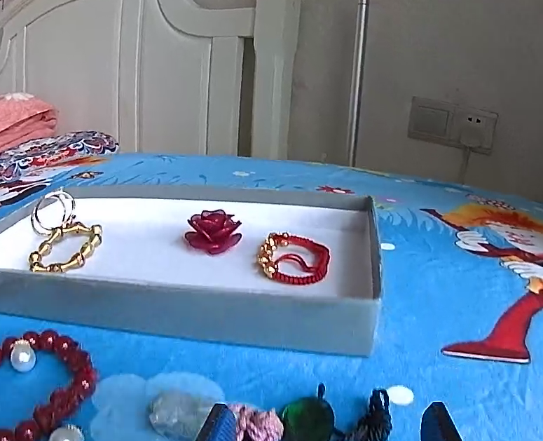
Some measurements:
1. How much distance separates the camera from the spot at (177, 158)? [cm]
60.1 cm
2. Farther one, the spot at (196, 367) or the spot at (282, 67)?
the spot at (282, 67)
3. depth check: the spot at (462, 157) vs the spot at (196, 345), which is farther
the spot at (462, 157)
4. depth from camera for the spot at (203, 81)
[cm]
101.1 cm
